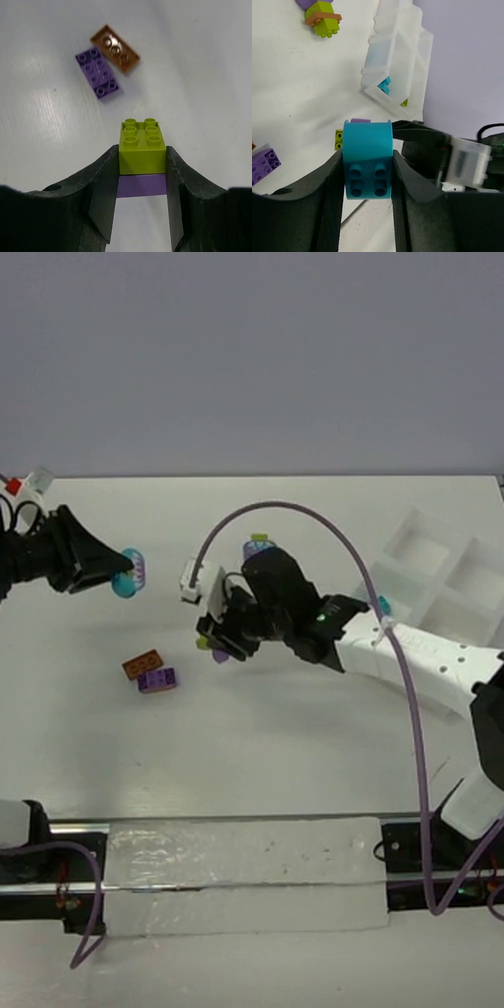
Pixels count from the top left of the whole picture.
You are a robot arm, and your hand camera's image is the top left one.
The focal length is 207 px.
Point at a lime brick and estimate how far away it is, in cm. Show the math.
Pixel: (142, 147)
Opposite edges: (118, 147), (165, 146)
Span in pixels = sqrt((165 - 118)^2 + (147 - 146)^2) = 47 px
Actual span ≈ 3.1 cm
Depth = focal length * actual span / span in pixels = 207 * 3.1 / 47 = 13.7 cm
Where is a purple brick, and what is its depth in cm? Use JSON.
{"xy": [142, 185], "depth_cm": 14.2}
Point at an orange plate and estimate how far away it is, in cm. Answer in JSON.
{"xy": [115, 46], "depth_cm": 27.0}
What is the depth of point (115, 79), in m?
0.274
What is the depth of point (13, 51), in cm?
25.8
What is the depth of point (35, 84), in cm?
26.0
